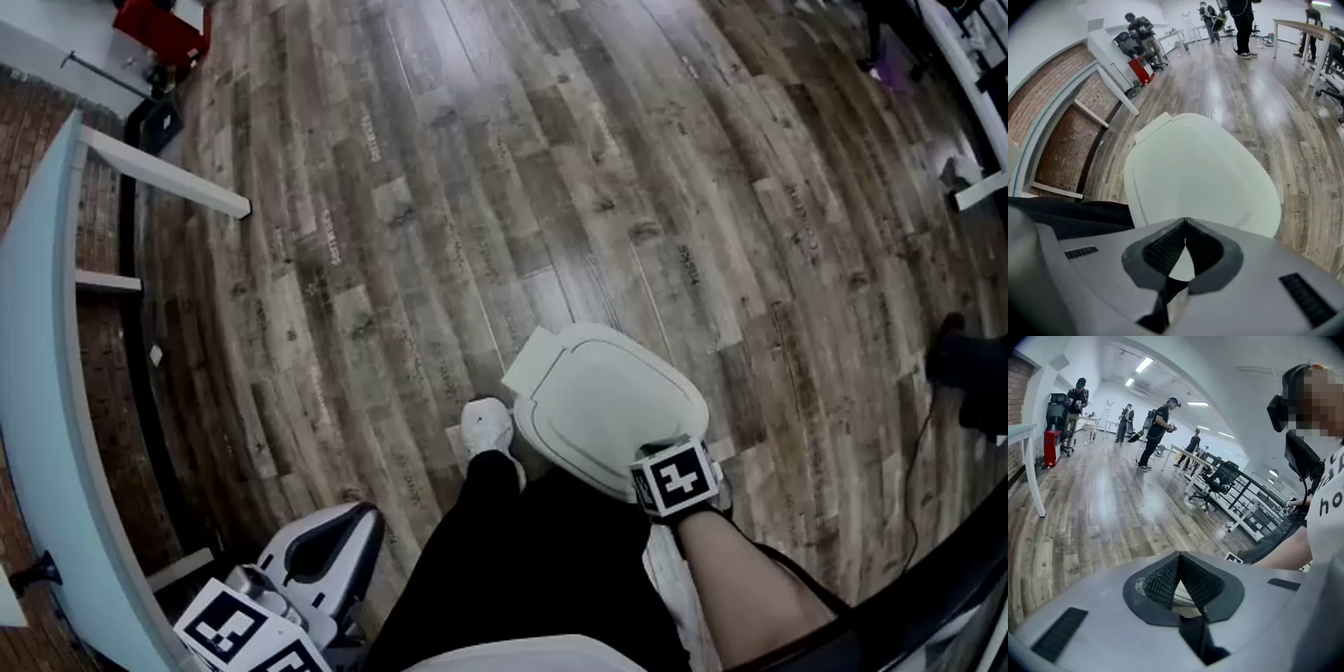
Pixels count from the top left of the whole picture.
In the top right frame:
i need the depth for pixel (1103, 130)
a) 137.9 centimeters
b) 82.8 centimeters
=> a)
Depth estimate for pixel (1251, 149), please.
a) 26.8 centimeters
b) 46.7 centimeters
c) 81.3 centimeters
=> b)
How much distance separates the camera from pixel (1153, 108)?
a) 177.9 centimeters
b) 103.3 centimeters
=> b)
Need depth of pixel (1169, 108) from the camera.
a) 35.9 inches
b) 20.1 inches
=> a)
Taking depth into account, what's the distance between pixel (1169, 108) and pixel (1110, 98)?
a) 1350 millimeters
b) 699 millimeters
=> a)
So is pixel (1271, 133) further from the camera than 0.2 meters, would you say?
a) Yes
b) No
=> a)
